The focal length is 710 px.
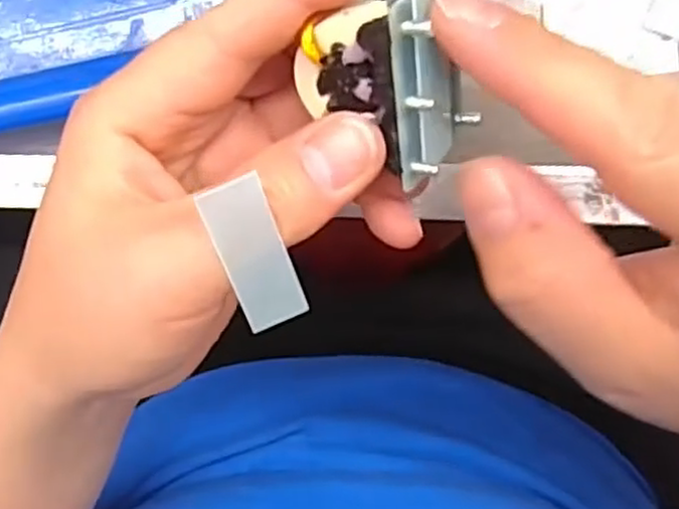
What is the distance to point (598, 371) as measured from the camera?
6.38 inches

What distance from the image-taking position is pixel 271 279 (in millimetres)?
155

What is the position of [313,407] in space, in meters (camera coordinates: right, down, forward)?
(-0.015, 0.069, 0.329)

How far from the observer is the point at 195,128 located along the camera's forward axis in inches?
6.35

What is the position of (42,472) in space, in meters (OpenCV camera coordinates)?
(-0.089, 0.065, 0.199)

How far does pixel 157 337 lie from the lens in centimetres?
15.2

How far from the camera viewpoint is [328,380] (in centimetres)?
34.2

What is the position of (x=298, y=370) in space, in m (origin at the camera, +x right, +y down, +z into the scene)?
(-0.023, 0.056, 0.349)

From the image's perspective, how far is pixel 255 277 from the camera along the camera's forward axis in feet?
0.502

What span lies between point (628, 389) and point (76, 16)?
20.1 centimetres

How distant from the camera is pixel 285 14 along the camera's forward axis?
0.470 ft

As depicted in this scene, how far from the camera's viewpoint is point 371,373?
1.133 feet

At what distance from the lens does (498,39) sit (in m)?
0.137
